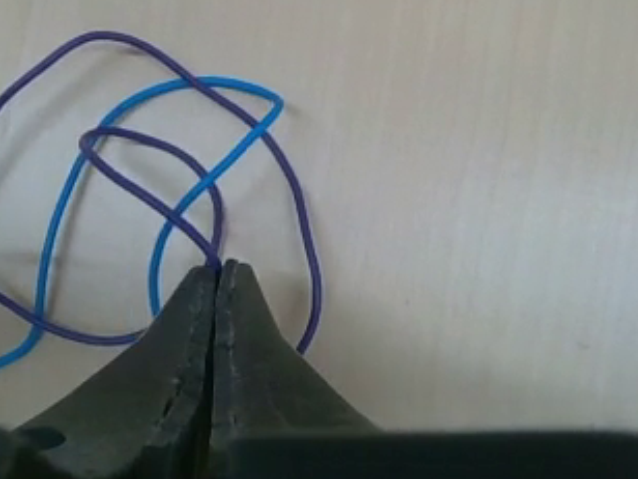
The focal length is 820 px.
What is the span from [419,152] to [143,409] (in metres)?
0.107

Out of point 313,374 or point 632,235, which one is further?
point 632,235

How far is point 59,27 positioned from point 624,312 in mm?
136

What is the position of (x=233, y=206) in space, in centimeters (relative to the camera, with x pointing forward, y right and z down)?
(17.6, -1.9, -0.7)

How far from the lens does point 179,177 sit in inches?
6.97

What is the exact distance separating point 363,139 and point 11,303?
0.085 metres

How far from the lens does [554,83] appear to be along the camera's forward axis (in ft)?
0.577

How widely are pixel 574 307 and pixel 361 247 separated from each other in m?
0.045

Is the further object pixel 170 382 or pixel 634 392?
pixel 634 392

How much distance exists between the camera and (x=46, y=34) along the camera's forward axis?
0.179 meters

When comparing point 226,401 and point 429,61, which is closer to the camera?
point 226,401

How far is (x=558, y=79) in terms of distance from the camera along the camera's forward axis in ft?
0.577

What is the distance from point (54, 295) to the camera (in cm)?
17.7

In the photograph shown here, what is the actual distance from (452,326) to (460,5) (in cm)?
6.9

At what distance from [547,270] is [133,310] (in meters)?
0.088

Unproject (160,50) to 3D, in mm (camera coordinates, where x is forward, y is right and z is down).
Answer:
(178, -35, -42)

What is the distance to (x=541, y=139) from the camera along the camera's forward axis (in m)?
0.176

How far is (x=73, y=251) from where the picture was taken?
0.177 meters

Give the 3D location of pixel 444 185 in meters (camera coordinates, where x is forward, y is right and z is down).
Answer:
(0.176, 0.026, -0.012)

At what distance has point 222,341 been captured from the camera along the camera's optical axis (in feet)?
0.347

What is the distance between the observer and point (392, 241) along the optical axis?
17.5 centimetres
